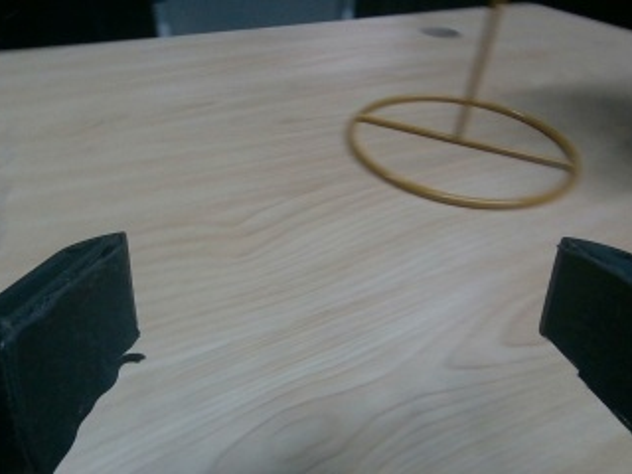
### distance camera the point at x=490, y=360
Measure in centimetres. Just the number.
17.6

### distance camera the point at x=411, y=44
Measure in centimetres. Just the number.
50.3

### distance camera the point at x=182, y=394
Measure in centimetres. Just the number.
15.7

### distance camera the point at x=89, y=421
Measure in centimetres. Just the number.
14.7

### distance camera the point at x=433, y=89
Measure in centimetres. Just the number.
39.6

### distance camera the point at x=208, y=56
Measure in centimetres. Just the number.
44.4

